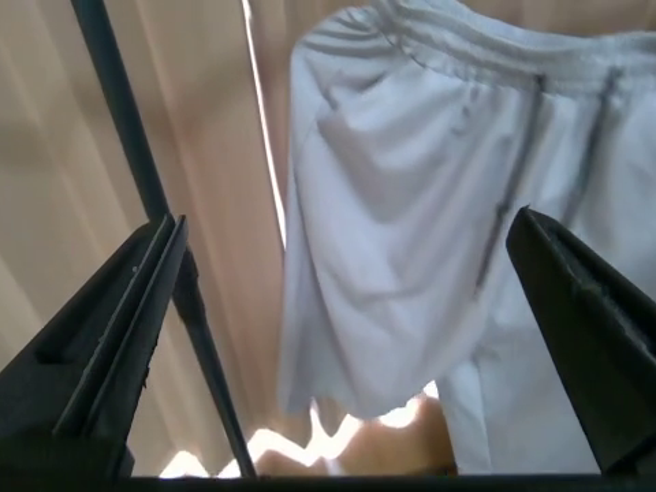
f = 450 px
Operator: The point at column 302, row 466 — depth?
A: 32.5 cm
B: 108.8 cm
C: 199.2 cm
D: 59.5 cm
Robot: B: 108.8 cm
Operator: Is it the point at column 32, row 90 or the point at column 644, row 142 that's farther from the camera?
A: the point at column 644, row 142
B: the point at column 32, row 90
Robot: B: the point at column 32, row 90
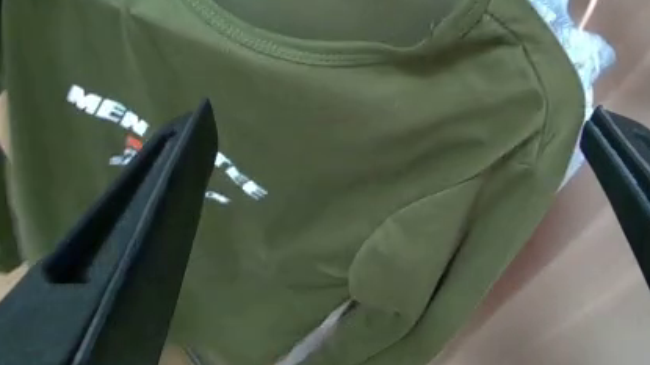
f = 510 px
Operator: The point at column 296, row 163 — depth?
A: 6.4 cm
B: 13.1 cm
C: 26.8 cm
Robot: C: 26.8 cm
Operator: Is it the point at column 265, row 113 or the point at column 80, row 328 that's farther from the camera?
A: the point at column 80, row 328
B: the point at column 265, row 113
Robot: B: the point at column 265, row 113
